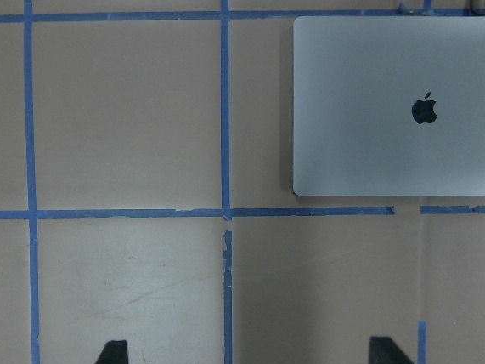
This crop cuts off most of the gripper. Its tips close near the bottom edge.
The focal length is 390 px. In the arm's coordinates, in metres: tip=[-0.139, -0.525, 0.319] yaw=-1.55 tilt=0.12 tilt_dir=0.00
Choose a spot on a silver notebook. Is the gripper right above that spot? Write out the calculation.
Silver notebook: pixel (391, 105)
Spot straight below the gripper: (227, 254)
Offset right in the picture ≈ 0.201 m
Offset up in the picture ≈ 0.176 m
Picture right, in the arm's axes = (cos(yaw), sin(yaw)) = (cos(-1.55), sin(-1.55)) = (0.021, -1.000)
Picture up, in the arm's axes = (-sin(yaw), cos(yaw)) = (1.000, 0.021)
Move = offset right × picture right + offset up × picture up = 0.201 × (0.021, -1.000) + 0.176 × (1.000, 0.021) = (0.180, -0.197) m
Goal = tip + move = (-0.139, -0.525) + (0.180, -0.197) = (0.041, -0.722) m
Distance to move = √(0.180² + (-0.197)²) = 0.267 m
Lined up (within 0.02 m)? 0.267 ≥ 0.02, so no
